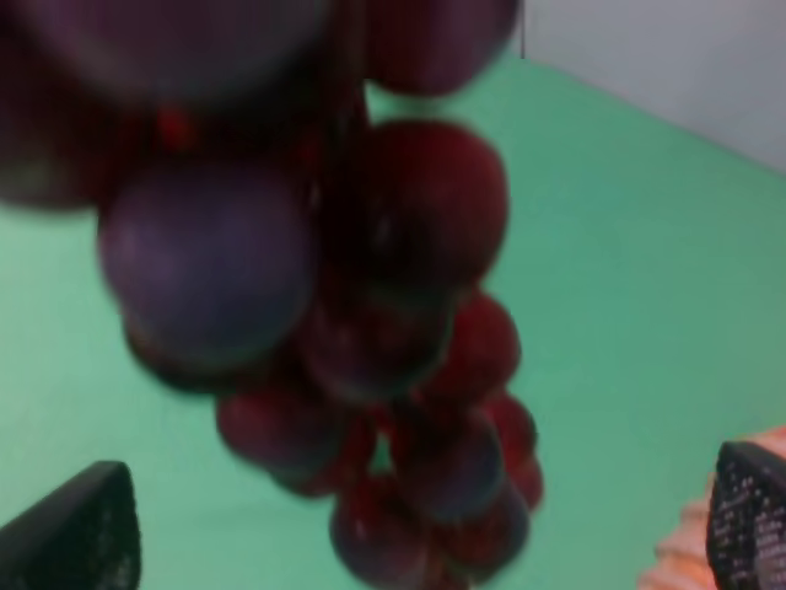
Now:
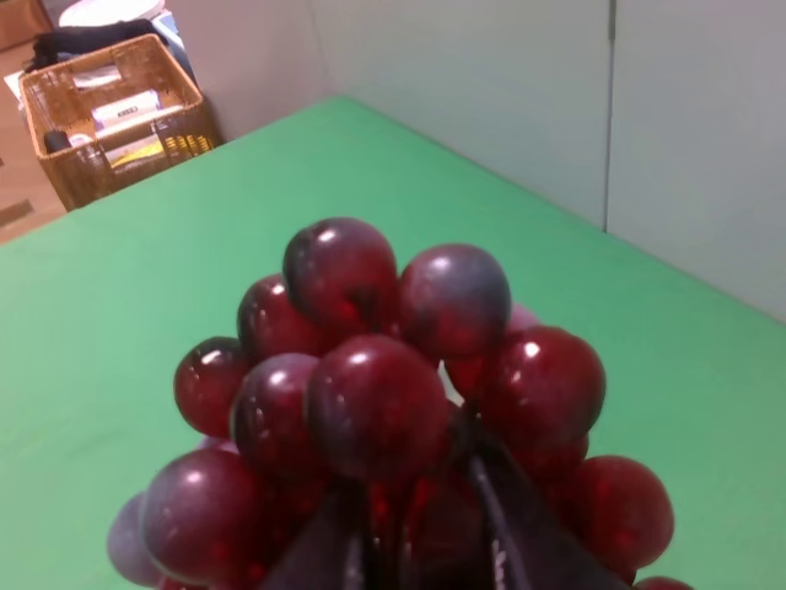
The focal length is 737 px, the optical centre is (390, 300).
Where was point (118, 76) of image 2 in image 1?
out of view
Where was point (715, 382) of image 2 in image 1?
[632, 199]
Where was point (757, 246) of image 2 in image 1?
[676, 51]
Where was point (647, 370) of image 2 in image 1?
[564, 192]
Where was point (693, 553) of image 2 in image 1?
[608, 364]
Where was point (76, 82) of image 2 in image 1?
out of view
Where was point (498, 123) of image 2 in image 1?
out of view
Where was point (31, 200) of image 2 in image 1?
out of view
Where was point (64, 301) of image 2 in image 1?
out of view
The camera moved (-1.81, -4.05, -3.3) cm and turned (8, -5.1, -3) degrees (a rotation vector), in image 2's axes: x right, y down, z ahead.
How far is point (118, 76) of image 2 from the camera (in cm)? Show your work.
In image 1: out of view, so can't triangulate
Estimated depth ~ 153.4 cm
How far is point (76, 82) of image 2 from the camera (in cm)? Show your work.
In image 1: out of view, so can't triangulate
Estimated depth ~ 151.4 cm
